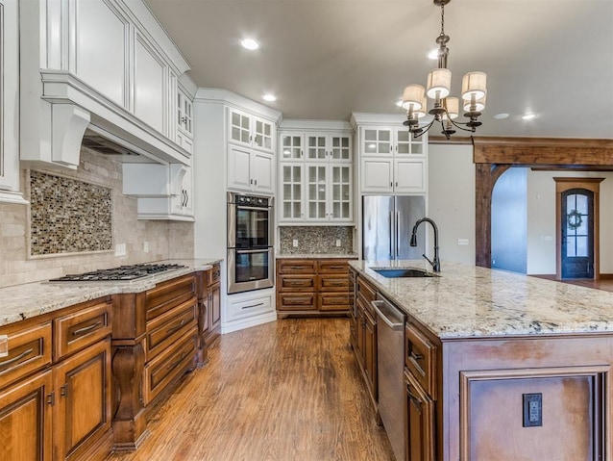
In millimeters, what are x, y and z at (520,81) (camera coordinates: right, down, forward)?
(2363, -1647, 3453)

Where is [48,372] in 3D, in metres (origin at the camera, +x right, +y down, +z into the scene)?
(-1.06, 0.58, 1.28)

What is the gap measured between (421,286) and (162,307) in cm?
168

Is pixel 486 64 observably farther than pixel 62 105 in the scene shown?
Yes

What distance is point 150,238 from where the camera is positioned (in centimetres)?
323

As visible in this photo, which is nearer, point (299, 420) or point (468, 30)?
point (299, 420)

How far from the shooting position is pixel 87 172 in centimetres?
232

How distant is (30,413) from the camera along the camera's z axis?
3.95 ft

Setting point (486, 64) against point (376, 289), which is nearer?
point (376, 289)

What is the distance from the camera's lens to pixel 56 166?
5.37 feet

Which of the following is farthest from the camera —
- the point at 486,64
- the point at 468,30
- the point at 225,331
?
the point at 225,331

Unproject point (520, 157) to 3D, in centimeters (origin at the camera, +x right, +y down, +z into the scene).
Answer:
(368, -126, 537)

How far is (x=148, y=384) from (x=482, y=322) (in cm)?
190

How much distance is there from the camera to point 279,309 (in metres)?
4.39

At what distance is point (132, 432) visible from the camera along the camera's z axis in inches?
69.5

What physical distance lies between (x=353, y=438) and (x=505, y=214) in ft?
19.8

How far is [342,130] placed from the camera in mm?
4865

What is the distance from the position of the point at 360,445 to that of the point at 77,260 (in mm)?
2212

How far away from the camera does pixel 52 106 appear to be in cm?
153

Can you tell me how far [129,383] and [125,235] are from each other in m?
1.47

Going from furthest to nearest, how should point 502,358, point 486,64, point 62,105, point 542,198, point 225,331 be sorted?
1. point 542,198
2. point 225,331
3. point 486,64
4. point 62,105
5. point 502,358

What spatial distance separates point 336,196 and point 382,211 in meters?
0.79

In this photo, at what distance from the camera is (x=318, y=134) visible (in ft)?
15.9
